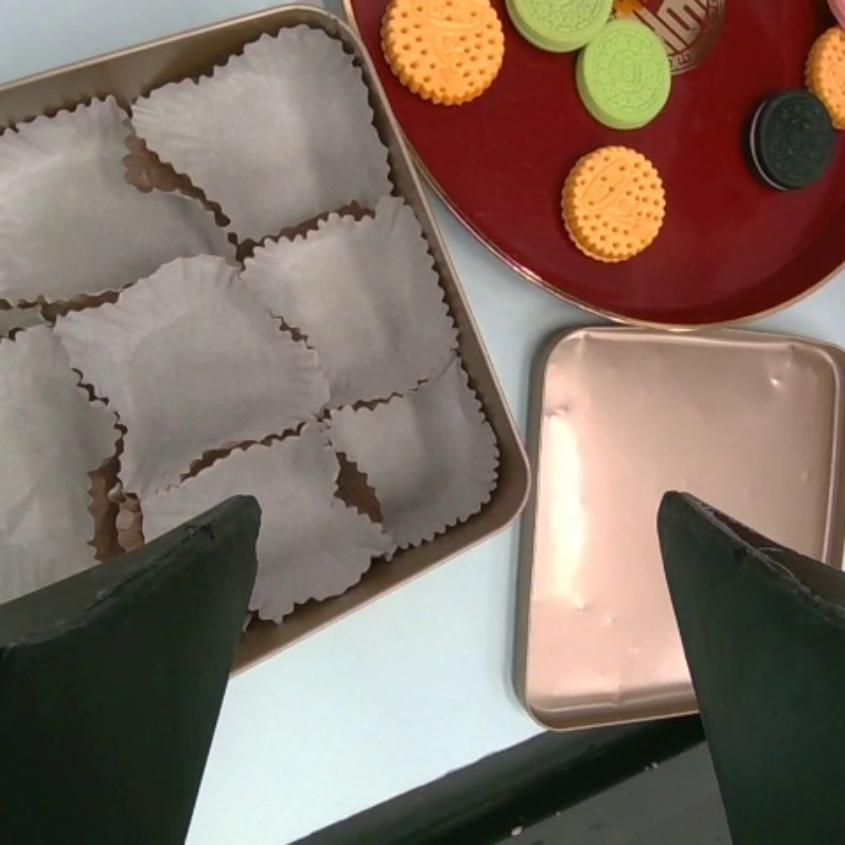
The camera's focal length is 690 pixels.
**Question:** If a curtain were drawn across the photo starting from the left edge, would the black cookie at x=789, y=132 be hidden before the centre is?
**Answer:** No.

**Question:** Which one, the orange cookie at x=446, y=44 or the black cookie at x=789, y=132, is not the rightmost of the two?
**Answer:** The orange cookie.

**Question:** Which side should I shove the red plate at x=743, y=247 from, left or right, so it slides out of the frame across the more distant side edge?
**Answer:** Right.

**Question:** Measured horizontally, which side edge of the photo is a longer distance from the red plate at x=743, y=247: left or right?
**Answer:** Left.

